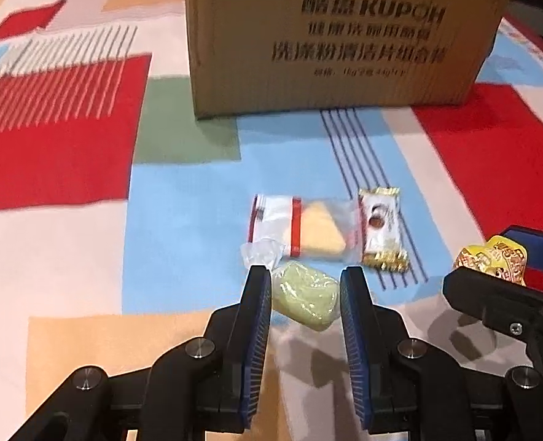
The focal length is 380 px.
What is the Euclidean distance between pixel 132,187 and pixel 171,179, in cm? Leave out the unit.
2.5
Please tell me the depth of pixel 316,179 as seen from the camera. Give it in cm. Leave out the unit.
23.6
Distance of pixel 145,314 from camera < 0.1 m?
No.
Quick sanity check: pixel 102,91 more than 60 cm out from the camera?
No.
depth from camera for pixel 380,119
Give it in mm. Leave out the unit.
276
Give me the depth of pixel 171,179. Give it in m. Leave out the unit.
0.228
